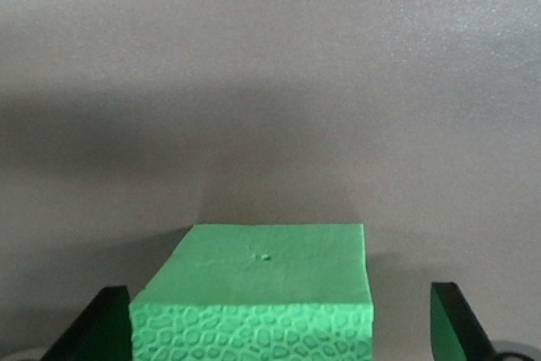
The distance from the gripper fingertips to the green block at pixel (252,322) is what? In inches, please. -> The gap from the gripper tips to the green block at pixel (252,322) is around 1.9 in.
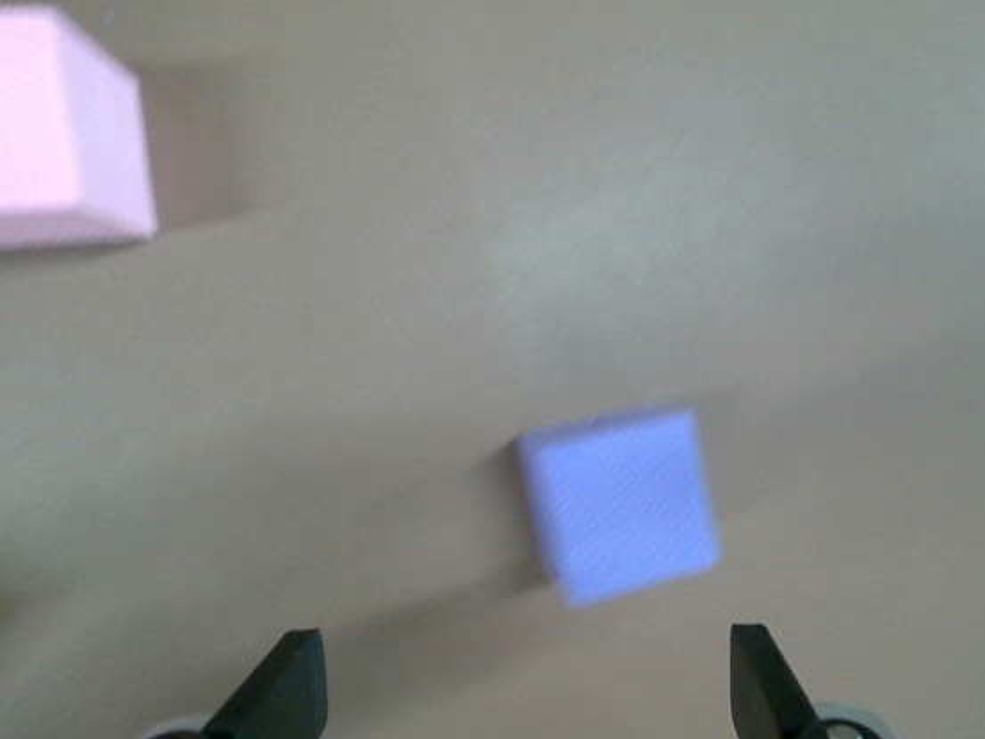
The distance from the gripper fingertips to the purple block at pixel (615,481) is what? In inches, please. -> The gap from the gripper tips to the purple block at pixel (615,481) is around 4.1 in.
